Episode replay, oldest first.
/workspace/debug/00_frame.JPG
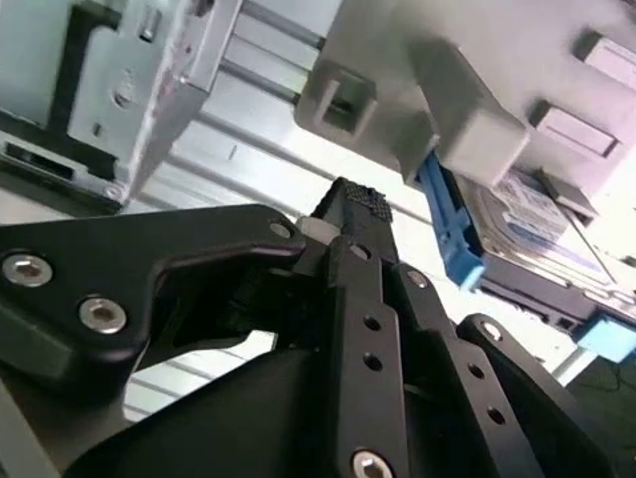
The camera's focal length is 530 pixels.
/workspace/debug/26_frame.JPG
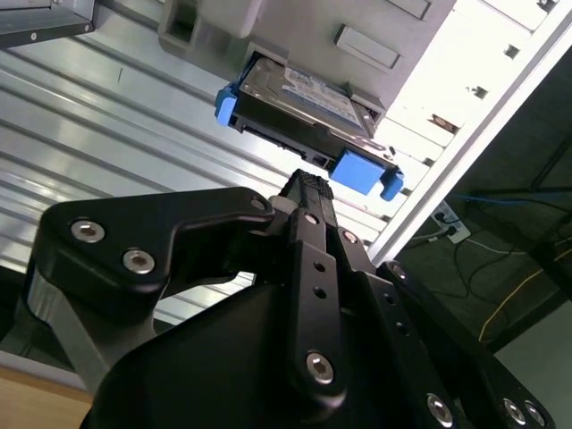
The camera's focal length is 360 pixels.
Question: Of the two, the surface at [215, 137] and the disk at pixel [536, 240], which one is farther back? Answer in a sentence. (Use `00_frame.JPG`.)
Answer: The surface at [215, 137] is farther.

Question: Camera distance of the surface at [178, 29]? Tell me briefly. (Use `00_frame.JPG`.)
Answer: Maybe 17.5 centimeters.

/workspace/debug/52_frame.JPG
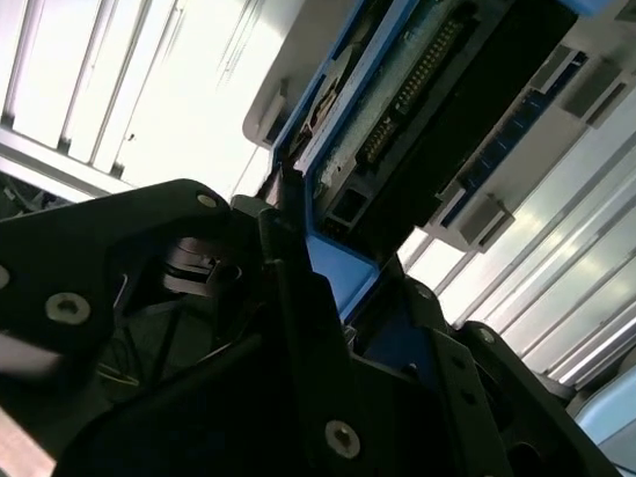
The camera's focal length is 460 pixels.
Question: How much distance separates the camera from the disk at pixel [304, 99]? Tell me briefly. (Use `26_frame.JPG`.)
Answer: Close to 22.7 centimeters.

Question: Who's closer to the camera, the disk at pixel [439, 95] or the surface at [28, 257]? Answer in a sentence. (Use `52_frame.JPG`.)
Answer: The surface at [28, 257] is closer.

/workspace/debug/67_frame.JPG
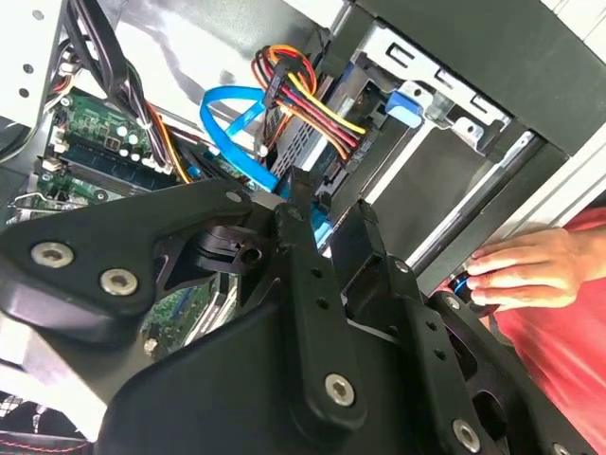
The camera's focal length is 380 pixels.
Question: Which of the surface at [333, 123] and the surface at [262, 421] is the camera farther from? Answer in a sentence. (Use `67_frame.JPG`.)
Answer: I'd go with the surface at [333, 123].

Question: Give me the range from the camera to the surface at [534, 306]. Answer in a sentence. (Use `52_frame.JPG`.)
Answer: It's about 41.9 centimeters away.

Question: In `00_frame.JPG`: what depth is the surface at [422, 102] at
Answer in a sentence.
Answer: I'd say 34.6 centimeters.

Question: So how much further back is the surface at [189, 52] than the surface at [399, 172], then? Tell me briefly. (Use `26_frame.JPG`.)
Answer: Roughly 11.2 centimeters.

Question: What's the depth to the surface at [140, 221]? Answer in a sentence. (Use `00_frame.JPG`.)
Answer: The camera is 9.3 centimeters from the surface at [140, 221].

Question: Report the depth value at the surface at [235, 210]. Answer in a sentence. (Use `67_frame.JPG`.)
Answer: The surface at [235, 210] sits about 10.8 centimeters away.

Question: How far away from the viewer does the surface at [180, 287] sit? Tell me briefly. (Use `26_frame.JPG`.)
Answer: Around 9.7 centimeters.

